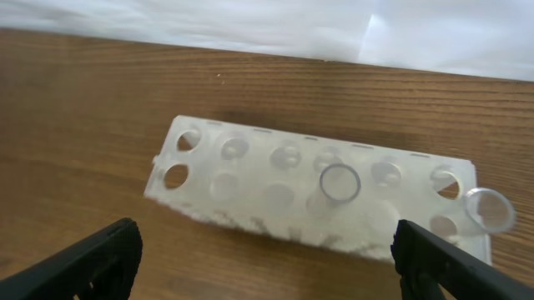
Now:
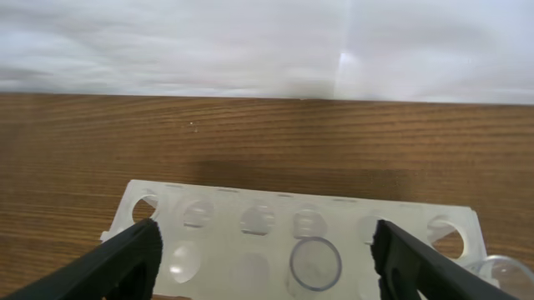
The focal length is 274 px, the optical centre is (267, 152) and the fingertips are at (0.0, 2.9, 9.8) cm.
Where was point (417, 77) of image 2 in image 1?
[441, 46]
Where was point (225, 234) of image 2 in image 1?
[257, 168]
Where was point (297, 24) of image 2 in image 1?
out of view
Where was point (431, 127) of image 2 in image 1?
[448, 97]
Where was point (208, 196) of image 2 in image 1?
[244, 134]
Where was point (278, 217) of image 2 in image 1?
[303, 157]
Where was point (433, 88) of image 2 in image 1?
[453, 60]
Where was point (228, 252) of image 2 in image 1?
[259, 182]
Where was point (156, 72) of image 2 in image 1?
[188, 22]
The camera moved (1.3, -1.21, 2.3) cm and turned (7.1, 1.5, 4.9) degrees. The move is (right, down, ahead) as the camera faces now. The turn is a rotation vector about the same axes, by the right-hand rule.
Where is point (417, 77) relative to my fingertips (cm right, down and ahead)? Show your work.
In image 1: (441, 46)
Lens distortion: small
With the camera's turn undone = (441, 46) rotated by (-7.1, -1.5, -4.9) degrees = (417, 72)
Parallax in y = 72 - 77 = -5 px, too small to triangulate
Depth by eye ~ 24.9 cm
Right of the camera ~ 13.8 cm
Down from the camera ~ -7.0 cm
From the fingertips = (right, down, depth) - fingertips = (13.8, -7.0, 24.9) - (0.0, 2.9, 9.8) = (13.8, -9.9, 15.1) cm
Between the fingers? no
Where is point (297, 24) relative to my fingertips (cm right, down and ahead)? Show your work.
In image 1: out of view, so can't triangulate
Depth by eye ~ 22.0 cm
Right of the camera ~ 2.5 cm
Down from the camera ~ -10.4 cm
From the fingertips = (right, down, depth) - fingertips = (2.5, -10.4, 22.0) - (0.0, 2.9, 9.8) = (2.5, -13.3, 12.2) cm
Between the fingers? no
